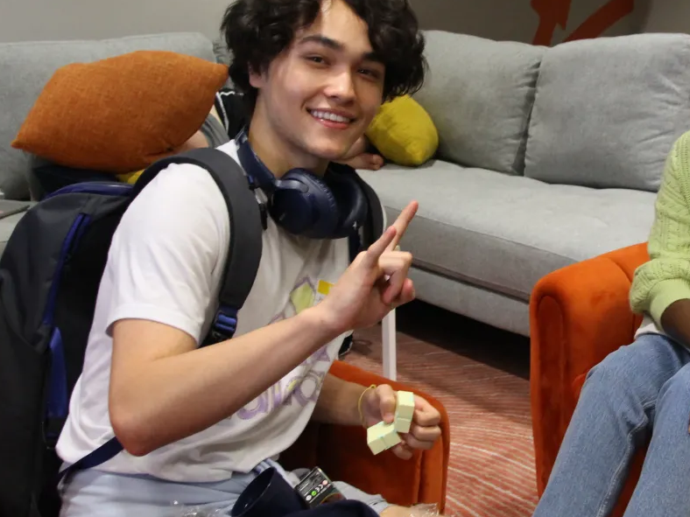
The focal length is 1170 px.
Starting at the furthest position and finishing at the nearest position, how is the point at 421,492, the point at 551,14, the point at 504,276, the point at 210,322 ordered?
the point at 551,14
the point at 504,276
the point at 421,492
the point at 210,322

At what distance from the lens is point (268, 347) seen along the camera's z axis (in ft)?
3.96

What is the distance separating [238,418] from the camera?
1.40 m

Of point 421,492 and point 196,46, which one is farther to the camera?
point 196,46

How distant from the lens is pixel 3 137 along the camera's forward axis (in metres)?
3.72

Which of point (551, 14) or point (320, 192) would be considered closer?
point (320, 192)

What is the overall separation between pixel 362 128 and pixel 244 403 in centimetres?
40

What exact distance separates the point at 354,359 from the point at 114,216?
223 centimetres

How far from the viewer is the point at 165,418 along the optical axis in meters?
1.20

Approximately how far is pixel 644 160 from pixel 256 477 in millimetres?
2246

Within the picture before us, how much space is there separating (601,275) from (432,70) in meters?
1.97

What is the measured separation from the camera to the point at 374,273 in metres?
1.23

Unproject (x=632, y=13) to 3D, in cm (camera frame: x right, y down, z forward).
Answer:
(144, -123, 573)

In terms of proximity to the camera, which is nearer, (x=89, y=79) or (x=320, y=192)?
(x=320, y=192)

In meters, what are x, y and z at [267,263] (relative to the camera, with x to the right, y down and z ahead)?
(-0.09, 0.01, 1.39)

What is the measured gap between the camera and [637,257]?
2.31m

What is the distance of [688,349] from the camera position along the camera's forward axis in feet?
6.73

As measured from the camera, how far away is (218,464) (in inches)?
54.6

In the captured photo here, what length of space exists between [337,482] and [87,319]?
17.7 inches

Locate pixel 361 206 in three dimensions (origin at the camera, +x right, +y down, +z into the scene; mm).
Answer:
(21, -65, 1460)

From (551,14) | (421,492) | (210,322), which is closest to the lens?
(210,322)

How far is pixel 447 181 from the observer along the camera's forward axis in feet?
12.1

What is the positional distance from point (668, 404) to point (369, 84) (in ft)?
2.64
